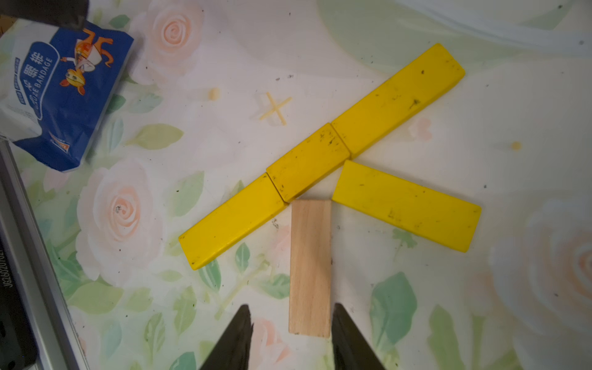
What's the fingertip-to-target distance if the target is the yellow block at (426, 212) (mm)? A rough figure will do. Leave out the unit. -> 108
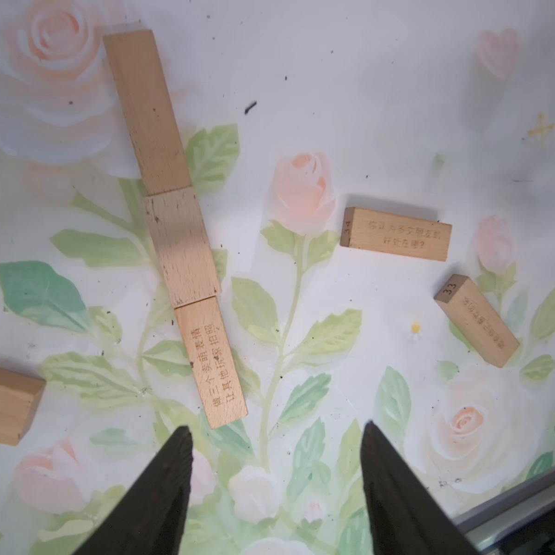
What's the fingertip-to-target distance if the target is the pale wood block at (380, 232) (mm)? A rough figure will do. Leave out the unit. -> 146
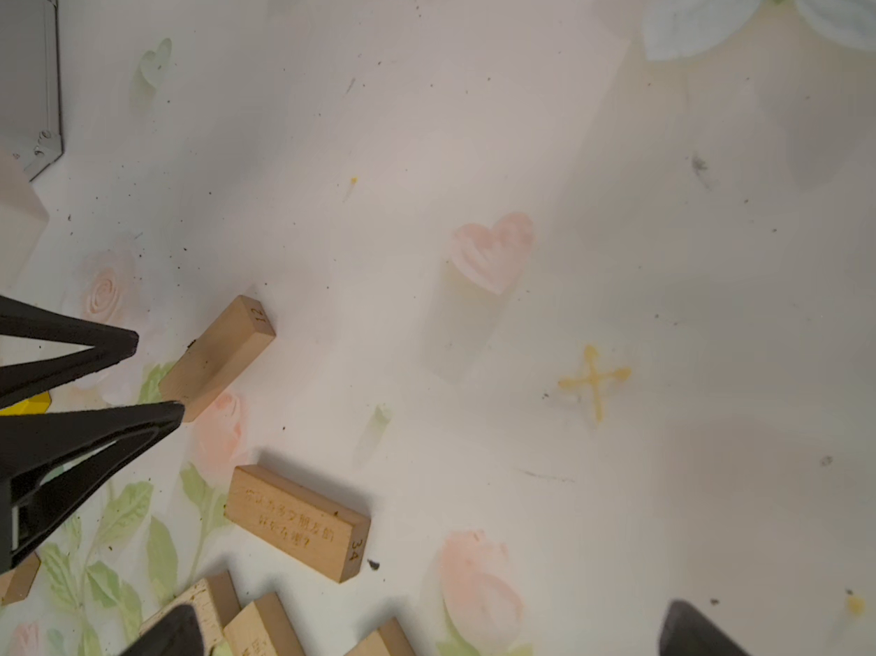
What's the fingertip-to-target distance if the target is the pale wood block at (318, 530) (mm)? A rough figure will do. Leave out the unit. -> 129
